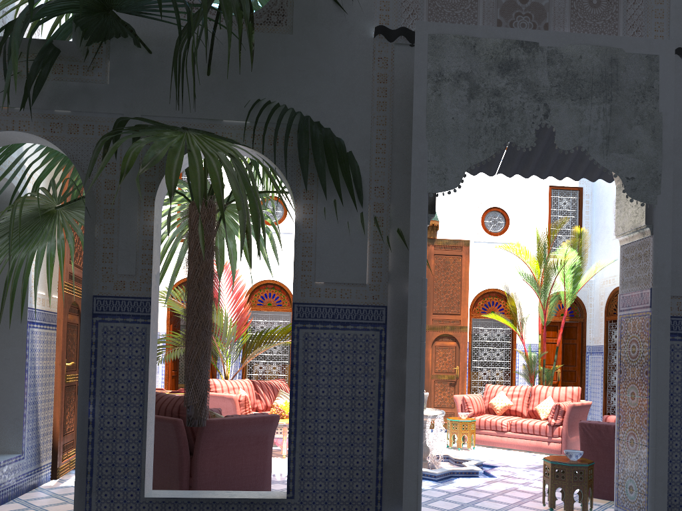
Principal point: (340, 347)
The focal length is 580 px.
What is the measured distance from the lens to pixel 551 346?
780cm

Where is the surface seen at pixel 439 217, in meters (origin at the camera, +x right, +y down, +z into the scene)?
(1.30, -1.71, 7.67)

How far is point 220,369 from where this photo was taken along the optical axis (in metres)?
7.41

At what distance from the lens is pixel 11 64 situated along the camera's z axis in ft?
7.67

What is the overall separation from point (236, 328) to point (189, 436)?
315cm

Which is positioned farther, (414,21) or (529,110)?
(414,21)

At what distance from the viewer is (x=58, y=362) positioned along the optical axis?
395cm

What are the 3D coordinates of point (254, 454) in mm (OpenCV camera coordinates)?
(-553, 688, 3743)

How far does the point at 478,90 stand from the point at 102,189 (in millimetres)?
1839

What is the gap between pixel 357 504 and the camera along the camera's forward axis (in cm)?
289

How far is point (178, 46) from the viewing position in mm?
2531

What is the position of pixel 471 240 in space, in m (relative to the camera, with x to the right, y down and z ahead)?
(1.73, -1.42, 7.71)

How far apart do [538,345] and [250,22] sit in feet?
18.8

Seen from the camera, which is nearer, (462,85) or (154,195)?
(462,85)

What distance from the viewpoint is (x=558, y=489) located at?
14.2 feet

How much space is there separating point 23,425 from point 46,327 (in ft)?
2.31

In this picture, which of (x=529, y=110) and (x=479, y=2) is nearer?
(x=529, y=110)

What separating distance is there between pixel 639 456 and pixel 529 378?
14.6 feet

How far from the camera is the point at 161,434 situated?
3.50m

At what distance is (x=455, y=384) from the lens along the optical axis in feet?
24.9

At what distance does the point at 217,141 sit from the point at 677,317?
97.5 inches
